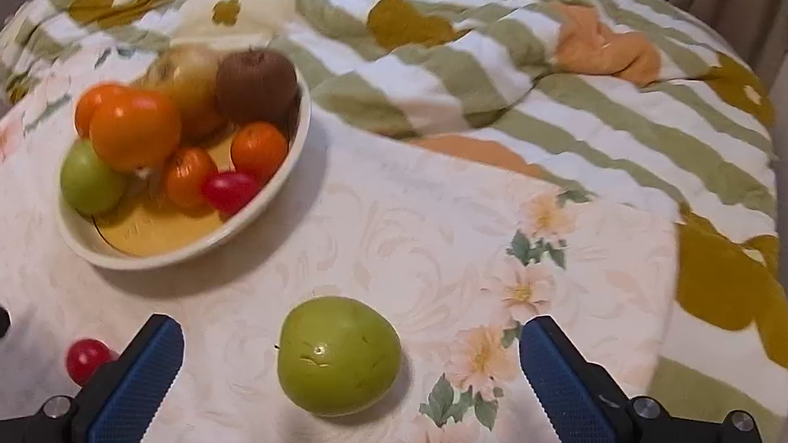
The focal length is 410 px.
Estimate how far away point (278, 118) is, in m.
0.251
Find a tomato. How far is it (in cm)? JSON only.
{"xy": [133, 133], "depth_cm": 20.6}
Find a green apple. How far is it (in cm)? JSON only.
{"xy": [338, 349], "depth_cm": 15.4}
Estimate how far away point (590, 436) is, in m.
0.063
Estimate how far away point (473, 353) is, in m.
0.190
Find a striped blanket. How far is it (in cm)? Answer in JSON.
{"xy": [430, 29], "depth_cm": 59.5}
